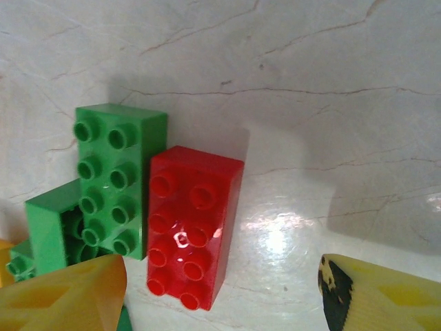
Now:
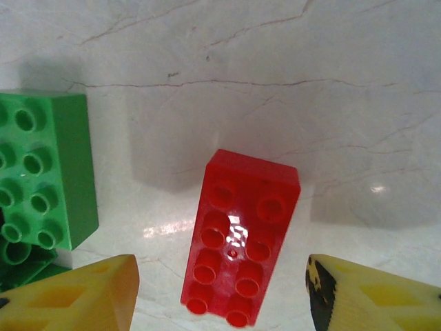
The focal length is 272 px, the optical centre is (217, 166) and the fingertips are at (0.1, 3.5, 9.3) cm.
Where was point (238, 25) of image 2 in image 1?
[295, 33]
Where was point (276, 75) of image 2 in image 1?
[333, 83]
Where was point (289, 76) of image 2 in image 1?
[348, 84]
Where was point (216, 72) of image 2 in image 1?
[270, 80]
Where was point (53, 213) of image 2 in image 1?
[130, 225]
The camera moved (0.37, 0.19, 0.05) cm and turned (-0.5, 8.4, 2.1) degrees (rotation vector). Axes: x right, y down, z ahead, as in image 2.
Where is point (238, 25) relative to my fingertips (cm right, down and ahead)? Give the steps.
Same point in image 1: (295, 33)
Lens distortion: small
Corrected for the turn = (295, 33) rotated by (0.5, -8.4, -2.1) degrees = (249, 32)
Shift in x = 249 - 238 = 11 px
Pixels from centre = 249 - 217 = 32 px
Depth = (focal length * move right - pixels from centre * move ahead) / shift = (272 * 0.37 - 32 * 0.05) / 11 = (100.64 - 1.6) / 11 = 99.04 / 11 = 9.0 cm
Right of the camera = (x - centre x) * depth / focal length = (238 - 217) * 9.0 / 272 = 0.7 cm
Down from the camera = (y - centre y) * depth / focal length = (25 - 166) * 9.0 / 272 = -4.7 cm
From the fingertips = (right, down, depth) - fingertips = (0.7, -4.7, 9.0) - (0.1, 3.5, 9.3) = (0.6, -8.2, -0.3) cm
Would closing now pinch that exact spot? no
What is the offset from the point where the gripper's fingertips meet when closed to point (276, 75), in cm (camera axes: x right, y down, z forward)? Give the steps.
Same point in image 1: (333, 83)
Lens distortion: small
Corrected for the turn = (333, 83) rotated by (0.5, -8.4, -2.1) degrees = (286, 81)
Shift in x = 286 - 276 = 10 px
Pixels from centre = 286 - 217 = 69 px
Depth = (focal length * move right - pixels from centre * move ahead) / shift = (272 * 0.37 - 69 * 0.05) / 10 = (100.64 - 3.45) / 10 = 97.19 / 10 = 9.7 cm
Right of the camera = (x - centre x) * depth / focal length = (276 - 217) * 9.7 / 272 = 2.1 cm
Down from the camera = (y - centre y) * depth / focal length = (75 - 166) * 9.7 / 272 = -3.2 cm
From the fingertips = (right, down, depth) - fingertips = (2.1, -3.2, 9.7) - (0.1, 3.5, 9.3) = (2.0, -6.7, 0.4) cm
Would closing now pinch that exact spot? no
